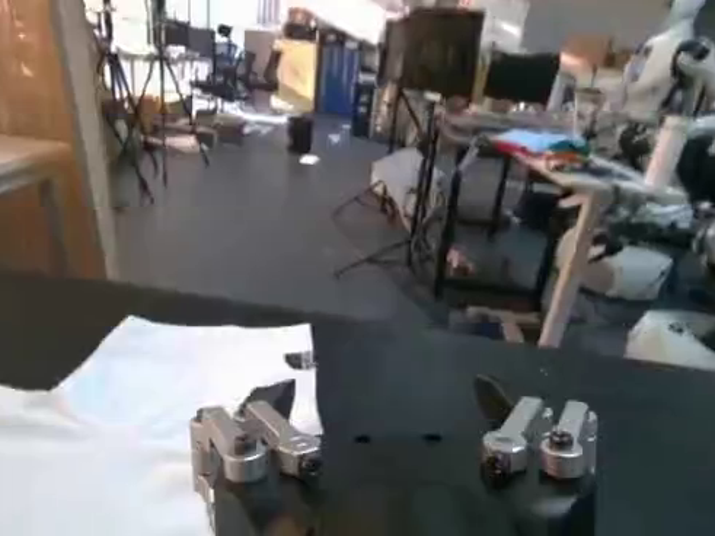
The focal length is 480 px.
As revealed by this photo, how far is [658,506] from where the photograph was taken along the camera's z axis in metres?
0.32

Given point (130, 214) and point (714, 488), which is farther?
point (130, 214)

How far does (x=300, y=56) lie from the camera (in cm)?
564.2

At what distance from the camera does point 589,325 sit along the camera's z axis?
7.876 ft

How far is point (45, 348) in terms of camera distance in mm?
412

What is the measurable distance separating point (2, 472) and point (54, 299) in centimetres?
23.0

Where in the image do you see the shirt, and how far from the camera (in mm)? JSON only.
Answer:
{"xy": [70, 430], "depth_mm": 332}

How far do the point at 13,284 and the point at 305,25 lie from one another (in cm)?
576.4

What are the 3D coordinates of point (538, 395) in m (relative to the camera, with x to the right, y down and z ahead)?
(0.163, 0.114, 0.422)

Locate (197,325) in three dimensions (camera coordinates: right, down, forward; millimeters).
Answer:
(-158, 57, 470)

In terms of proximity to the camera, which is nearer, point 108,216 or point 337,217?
point 108,216

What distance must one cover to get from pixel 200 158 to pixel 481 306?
3.25m

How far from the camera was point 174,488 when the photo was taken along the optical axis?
0.30 m

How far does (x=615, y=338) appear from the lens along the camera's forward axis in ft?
7.52

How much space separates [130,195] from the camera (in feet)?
11.07

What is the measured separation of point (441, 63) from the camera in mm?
2040

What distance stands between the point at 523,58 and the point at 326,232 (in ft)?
7.12

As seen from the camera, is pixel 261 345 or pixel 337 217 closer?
pixel 261 345
